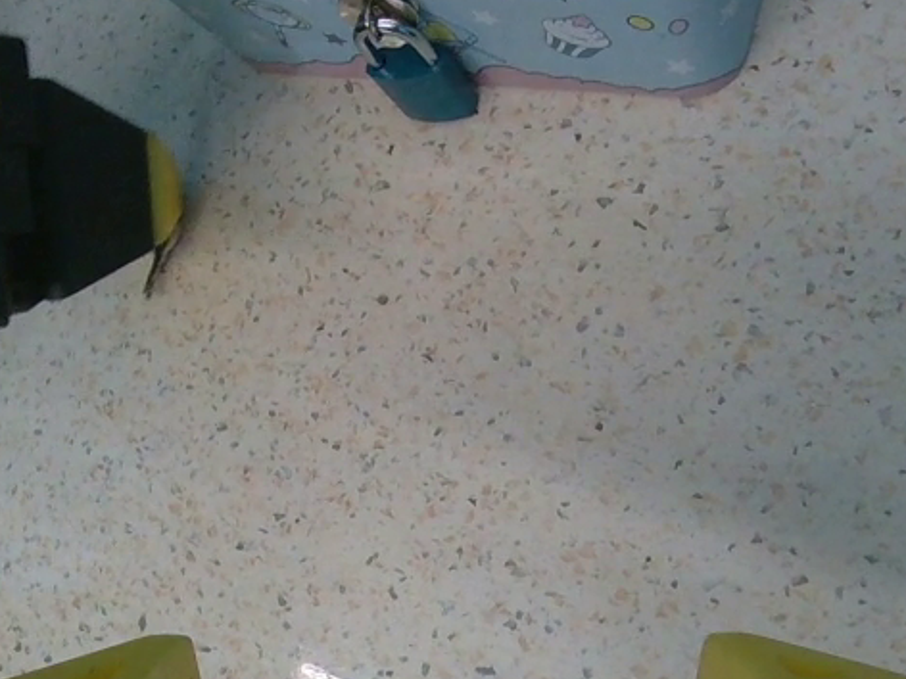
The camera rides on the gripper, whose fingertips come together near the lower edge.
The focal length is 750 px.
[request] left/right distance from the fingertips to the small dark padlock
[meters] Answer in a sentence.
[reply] Taken left-right from the claw, the small dark padlock is located 0.006 meters to the left.
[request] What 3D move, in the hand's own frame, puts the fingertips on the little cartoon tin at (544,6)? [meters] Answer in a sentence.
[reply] In the gripper's frame, the offset from the fingertips to the little cartoon tin at (544,6) is 0.023 meters to the right, 0.076 meters up and 0.127 meters forward.
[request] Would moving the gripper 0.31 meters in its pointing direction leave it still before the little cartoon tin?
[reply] No.
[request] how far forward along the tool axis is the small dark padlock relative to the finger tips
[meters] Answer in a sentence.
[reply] The along-axis distance from the fingertips to the small dark padlock works out to 0.152 meters.
